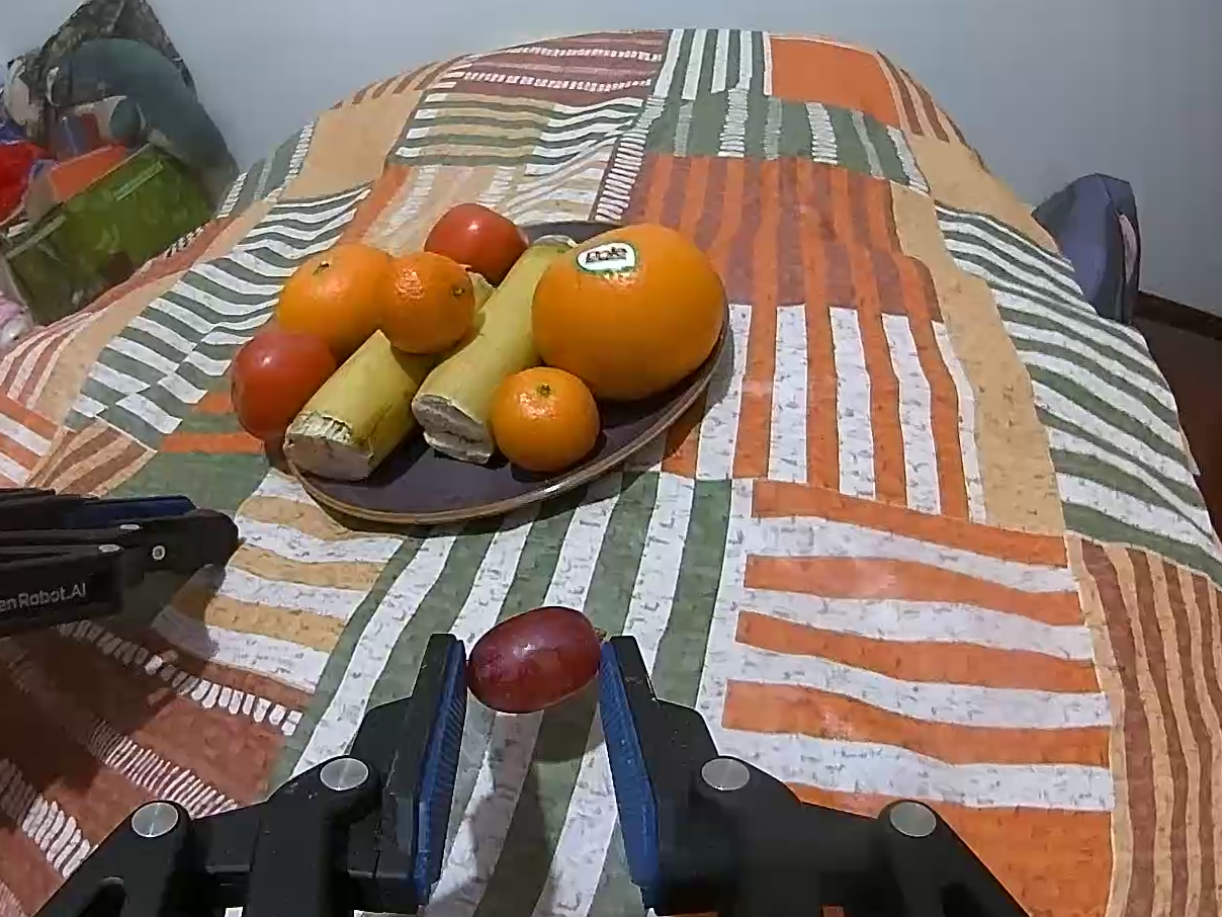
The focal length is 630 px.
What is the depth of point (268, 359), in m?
0.224
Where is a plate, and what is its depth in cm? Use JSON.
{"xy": [444, 494], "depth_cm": 21.7}
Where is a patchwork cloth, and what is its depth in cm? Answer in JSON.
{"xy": [899, 464], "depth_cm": 18.1}
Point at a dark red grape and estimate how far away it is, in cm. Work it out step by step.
Location: (535, 658)
Edges: (519, 615), (550, 708)
Span in pixels = sqrt((550 - 519)^2 + (708 - 615)^2) = 98 px
Physical span: about 1.9 cm
Distance = focal length * physical span / span in pixels = 630 * 1.9 / 98 = 12.2 cm
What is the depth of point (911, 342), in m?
0.214
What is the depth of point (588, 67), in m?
0.480
